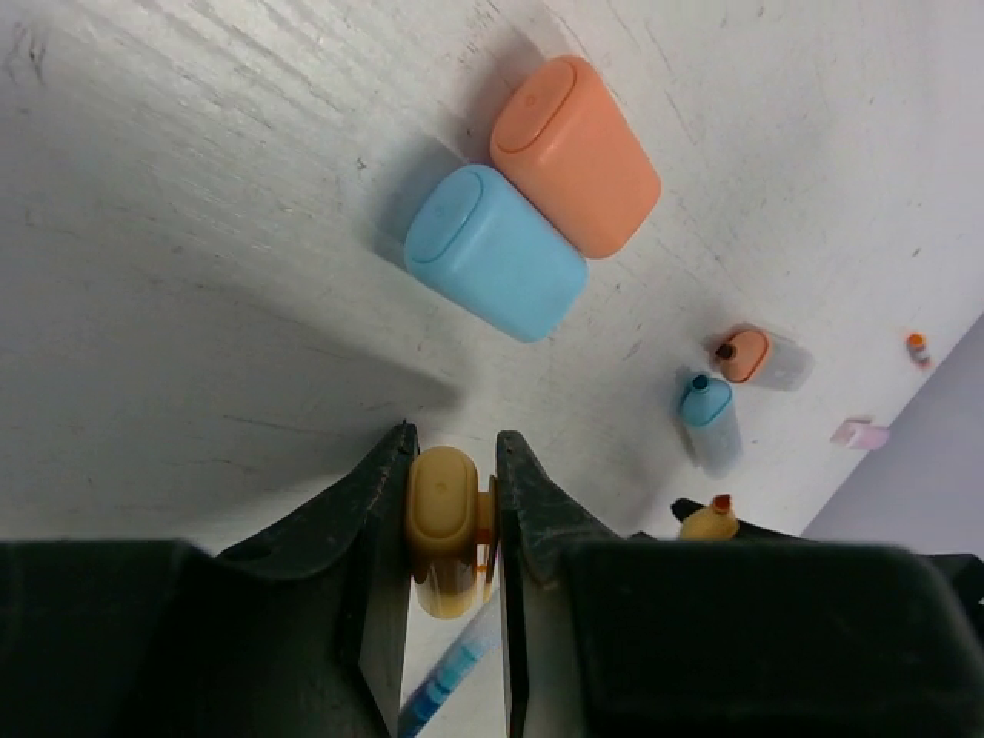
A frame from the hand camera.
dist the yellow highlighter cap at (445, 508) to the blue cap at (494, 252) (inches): 1.9
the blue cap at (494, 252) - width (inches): 0.9
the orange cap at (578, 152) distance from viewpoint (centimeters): 10.7
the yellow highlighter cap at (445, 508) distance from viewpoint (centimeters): 11.5
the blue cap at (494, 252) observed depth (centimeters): 10.7
